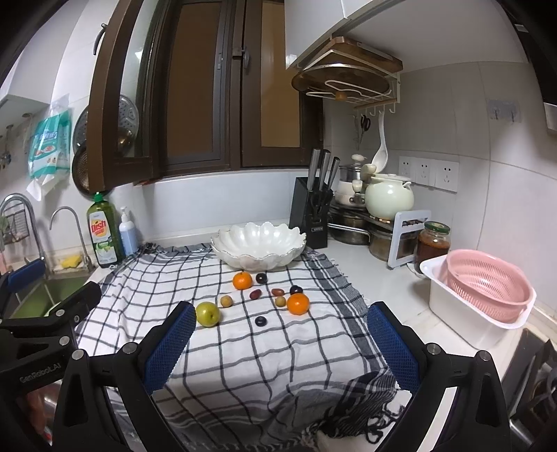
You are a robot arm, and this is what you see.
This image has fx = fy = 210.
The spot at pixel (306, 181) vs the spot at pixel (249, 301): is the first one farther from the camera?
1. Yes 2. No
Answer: 1
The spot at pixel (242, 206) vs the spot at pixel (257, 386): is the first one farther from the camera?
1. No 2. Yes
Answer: 2
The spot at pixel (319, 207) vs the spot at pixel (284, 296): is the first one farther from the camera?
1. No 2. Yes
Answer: 2
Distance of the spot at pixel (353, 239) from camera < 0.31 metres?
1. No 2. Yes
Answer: 1
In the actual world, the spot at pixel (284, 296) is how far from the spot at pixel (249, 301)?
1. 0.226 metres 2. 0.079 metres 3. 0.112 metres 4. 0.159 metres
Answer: 2
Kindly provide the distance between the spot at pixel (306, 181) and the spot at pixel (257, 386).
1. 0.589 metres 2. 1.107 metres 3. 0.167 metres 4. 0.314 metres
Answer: 1
